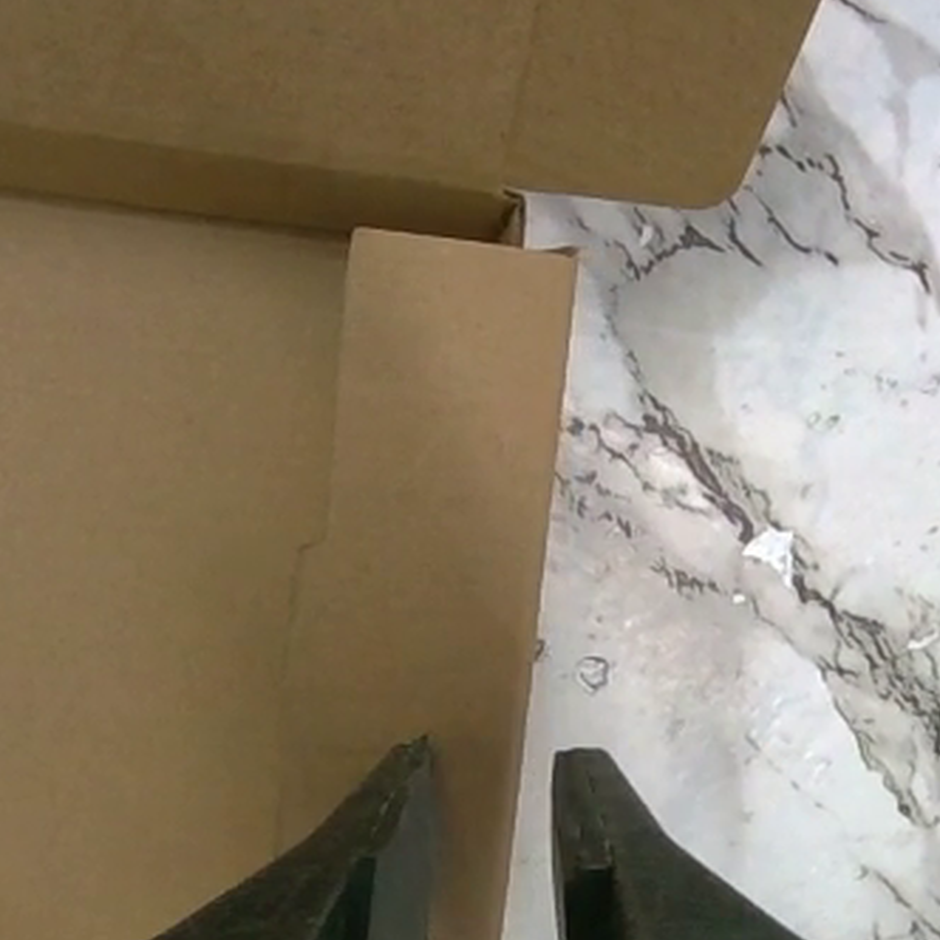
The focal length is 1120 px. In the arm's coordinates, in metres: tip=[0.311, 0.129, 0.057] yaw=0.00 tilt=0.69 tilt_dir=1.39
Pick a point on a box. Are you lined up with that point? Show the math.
Box: pixel (100, 355)
Spot straight below the gripper: (486, 748)
Gap right in the picture ≈ -0.054 m
Gap up in the picture ≈ 0.054 m
Picture right, in the arm's axes = (cos(yaw), sin(yaw)) = (cos(0.00), sin(0.00)) = (1.000, 0.000)
Picture up, in the arm's axes = (-sin(yaw), cos(yaw)) = (0.000, 1.000)
Move = gap right * picture right + gap up * picture up = -0.054 * (1.000, 0.000) + 0.054 * (0.000, 1.000) = (-0.054, 0.054) m
New position = tip + move = (0.311, 0.129) + (-0.054, 0.054) = (0.257, 0.183) m
Distance to move = sqrt((-0.054)^2 + 0.054^2) = 0.076 m
Lined up (within 0.02 m)? 0.076 >= 0.02, so no
